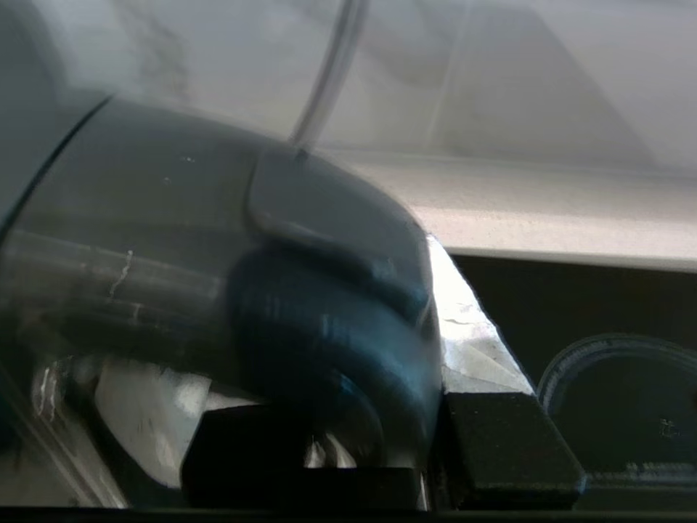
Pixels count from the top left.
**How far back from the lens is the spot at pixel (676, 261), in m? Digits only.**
0.43

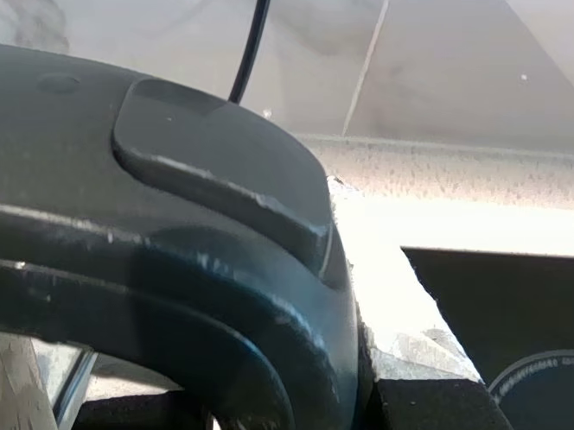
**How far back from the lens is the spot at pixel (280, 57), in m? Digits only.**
0.37

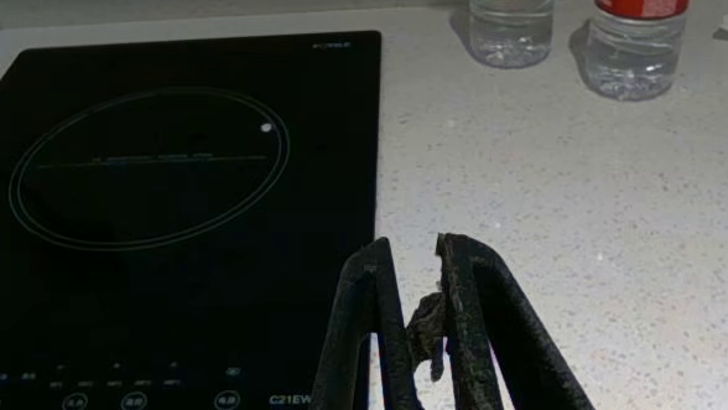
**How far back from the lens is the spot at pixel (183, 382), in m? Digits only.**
0.39

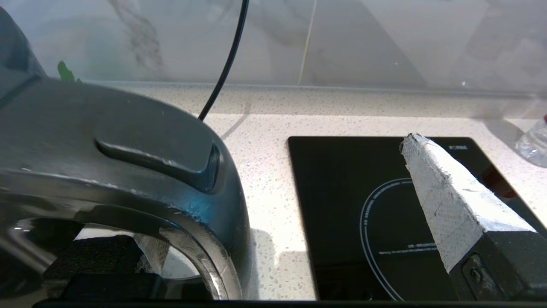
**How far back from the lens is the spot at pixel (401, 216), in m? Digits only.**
0.34

